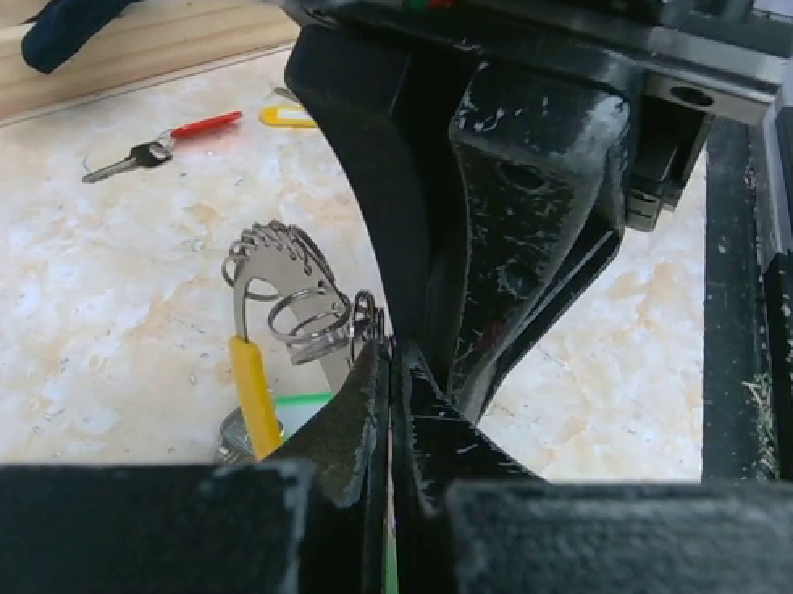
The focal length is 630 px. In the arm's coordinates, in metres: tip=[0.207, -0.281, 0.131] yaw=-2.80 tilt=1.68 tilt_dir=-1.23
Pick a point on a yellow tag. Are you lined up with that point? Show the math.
Yellow tag: at (281, 115)
Spot straight below the gripper: (393, 358)
Error right in the picture ~ -0.074 m
Error up in the picture ~ 0.291 m
Picture right, in the arm's axes = (cos(yaw), sin(yaw)) = (cos(-2.80), sin(-2.80)) = (-0.942, -0.335)
Picture up, in the arm's axes = (-sin(yaw), cos(yaw)) = (0.335, -0.942)
Move = error right * picture right + error up * picture up = -0.074 * (-0.942, -0.335) + 0.291 * (0.335, -0.942) = (0.167, -0.249) m
New position = tip + move = (0.207, -0.281) + (0.167, -0.249) = (0.374, -0.530) m
Length of the move = sqrt(0.167**2 + (-0.249)**2) = 0.300 m
Lined up (within 0.02 m)? 0.300 >= 0.02, so no
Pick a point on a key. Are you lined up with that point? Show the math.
Key: at (146, 155)
Spot straight below the gripper: (393, 358)
Error right in the picture ~ -0.148 m
Error up in the picture ~ 0.233 m
Picture right, in the arm's axes = (cos(yaw), sin(yaw)) = (cos(-2.80), sin(-2.80)) = (-0.942, -0.335)
Picture up, in the arm's axes = (-sin(yaw), cos(yaw)) = (0.335, -0.942)
Move = error right * picture right + error up * picture up = -0.148 * (-0.942, -0.335) + 0.233 * (0.335, -0.942) = (0.217, -0.170) m
New position = tip + move = (0.207, -0.281) + (0.217, -0.170) = (0.424, -0.451) m
Length of the move = sqrt(0.217**2 + (-0.170)**2) = 0.276 m
Lined up (within 0.02 m)? 0.276 >= 0.02, so no
